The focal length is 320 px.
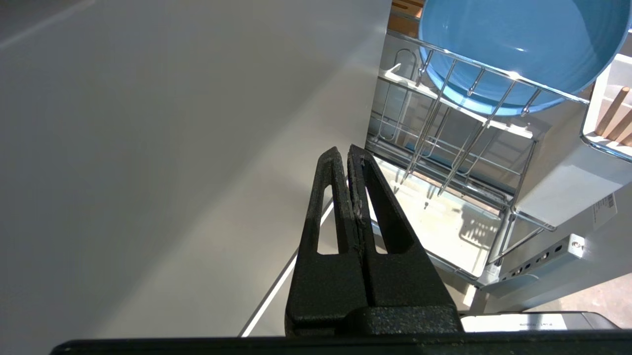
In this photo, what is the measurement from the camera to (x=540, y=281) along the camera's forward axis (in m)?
0.478

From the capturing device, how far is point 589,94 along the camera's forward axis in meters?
0.352

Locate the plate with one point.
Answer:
(514, 45)

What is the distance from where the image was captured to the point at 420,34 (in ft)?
1.379

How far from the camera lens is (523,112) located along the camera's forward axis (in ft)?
1.292

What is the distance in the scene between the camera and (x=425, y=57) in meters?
0.432
